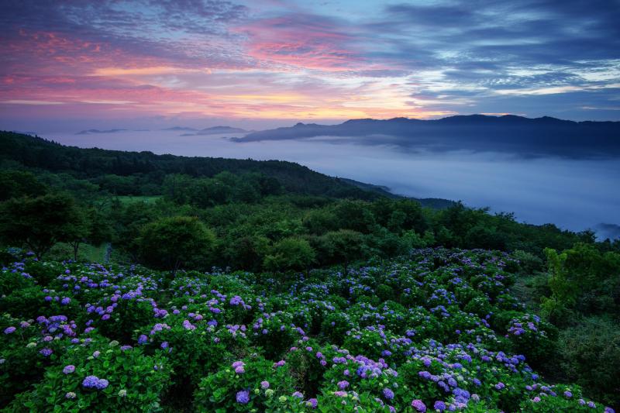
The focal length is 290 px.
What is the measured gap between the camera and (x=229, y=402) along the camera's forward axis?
4184 millimetres

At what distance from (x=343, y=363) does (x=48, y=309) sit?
20.8 feet

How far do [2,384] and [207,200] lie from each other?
57.5 m

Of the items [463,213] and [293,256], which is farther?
[463,213]

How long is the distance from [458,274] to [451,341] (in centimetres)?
785

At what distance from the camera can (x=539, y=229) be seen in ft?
133

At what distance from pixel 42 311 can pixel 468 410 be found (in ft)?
27.0

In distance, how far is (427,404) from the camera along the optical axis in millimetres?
5270

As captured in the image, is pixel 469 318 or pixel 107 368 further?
pixel 469 318

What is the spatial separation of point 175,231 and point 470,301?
14326mm

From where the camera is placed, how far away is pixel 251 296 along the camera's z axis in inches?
364

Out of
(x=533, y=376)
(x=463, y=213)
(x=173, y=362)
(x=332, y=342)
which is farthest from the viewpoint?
(x=463, y=213)

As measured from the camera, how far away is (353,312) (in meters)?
9.54

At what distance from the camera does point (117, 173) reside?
78875 mm

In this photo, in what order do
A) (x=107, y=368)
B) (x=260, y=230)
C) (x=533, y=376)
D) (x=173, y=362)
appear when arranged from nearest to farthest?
(x=107, y=368), (x=173, y=362), (x=533, y=376), (x=260, y=230)

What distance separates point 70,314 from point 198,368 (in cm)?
351

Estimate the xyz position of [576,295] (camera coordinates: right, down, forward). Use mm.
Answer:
(10250, 3432, 11352)

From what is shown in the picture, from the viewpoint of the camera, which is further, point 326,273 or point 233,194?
point 233,194

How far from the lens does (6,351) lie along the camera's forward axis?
448 cm

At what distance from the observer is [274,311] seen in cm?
980

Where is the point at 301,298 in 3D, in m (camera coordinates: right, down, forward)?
(-0.36, 3.72, 11.90)

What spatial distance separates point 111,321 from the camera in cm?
638

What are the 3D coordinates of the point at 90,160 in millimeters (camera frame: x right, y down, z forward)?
(-57945, -12263, 77750)
